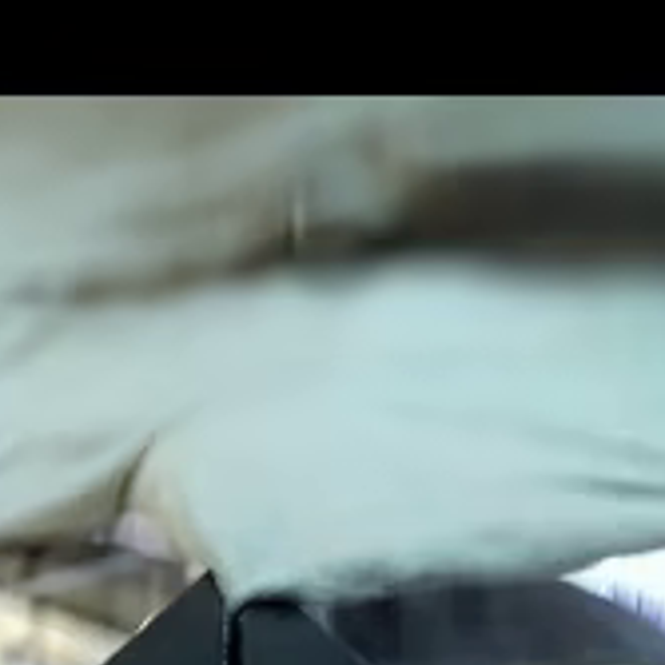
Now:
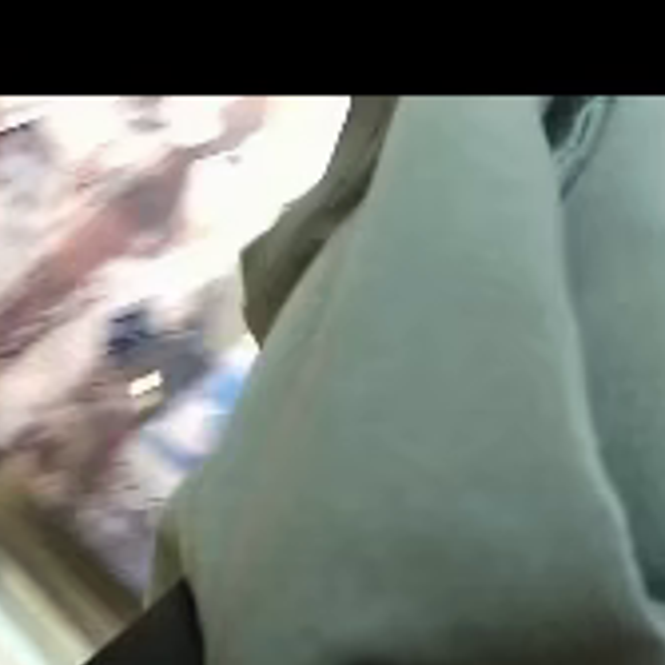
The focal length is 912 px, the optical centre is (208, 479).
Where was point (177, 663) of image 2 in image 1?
on the gripper
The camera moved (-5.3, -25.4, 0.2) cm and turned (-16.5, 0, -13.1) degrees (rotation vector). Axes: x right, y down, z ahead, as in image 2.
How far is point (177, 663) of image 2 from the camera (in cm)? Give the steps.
Same point in image 1: it moves with the camera, so can't triangulate
Depth by eye: about 12.4 cm
